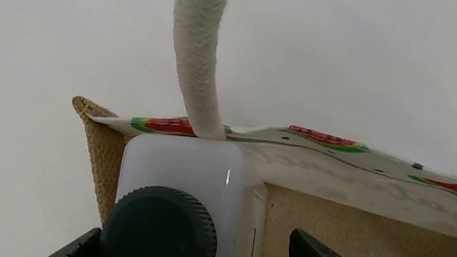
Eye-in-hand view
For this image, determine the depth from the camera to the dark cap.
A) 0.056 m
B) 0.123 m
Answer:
B
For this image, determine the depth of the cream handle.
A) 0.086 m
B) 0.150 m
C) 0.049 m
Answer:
A
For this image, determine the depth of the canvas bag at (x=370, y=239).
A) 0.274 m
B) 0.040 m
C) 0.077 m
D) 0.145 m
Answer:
A
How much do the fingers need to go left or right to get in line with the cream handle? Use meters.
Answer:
right: 0.004 m
